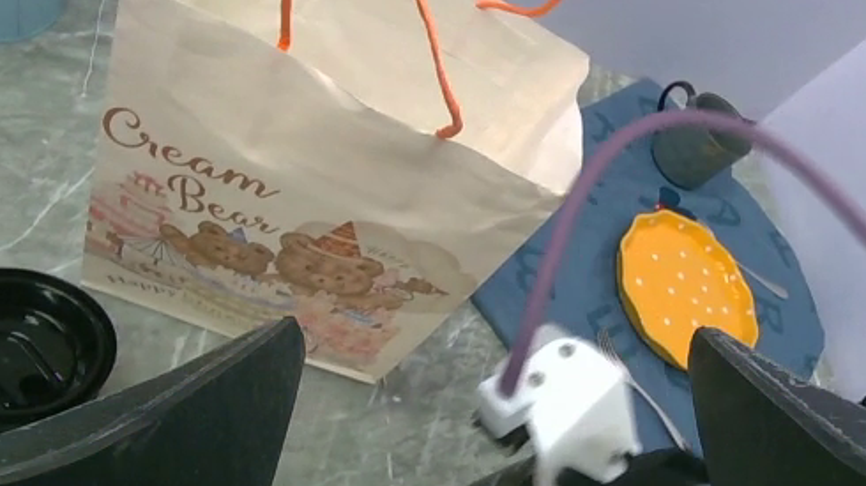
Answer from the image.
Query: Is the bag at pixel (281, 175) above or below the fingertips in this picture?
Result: above
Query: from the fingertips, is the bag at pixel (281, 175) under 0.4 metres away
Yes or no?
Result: yes
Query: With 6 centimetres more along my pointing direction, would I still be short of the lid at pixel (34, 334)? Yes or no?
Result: yes
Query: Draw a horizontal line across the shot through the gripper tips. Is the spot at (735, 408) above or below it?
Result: below
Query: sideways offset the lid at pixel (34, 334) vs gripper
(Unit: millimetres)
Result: left by 253 millimetres
